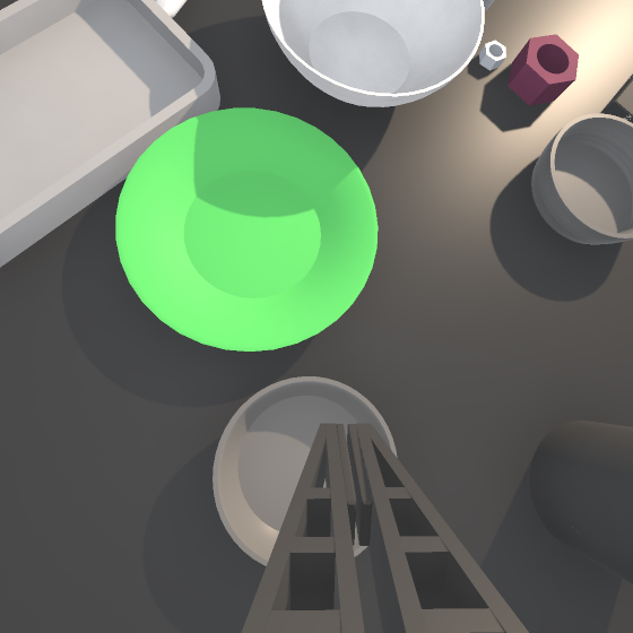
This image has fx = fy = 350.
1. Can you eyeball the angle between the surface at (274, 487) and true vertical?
90 degrees
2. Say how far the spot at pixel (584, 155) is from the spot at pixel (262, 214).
24.4 cm
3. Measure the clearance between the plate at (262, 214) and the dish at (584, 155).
12.0 cm
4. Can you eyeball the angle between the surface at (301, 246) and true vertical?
90 degrees
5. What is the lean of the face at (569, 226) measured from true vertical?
11 degrees
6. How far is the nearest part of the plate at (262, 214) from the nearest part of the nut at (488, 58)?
14.5 cm
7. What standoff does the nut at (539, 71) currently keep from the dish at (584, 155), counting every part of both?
3.0 cm
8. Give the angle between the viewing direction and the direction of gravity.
12 degrees
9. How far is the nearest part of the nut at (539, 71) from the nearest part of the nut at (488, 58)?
0.9 cm
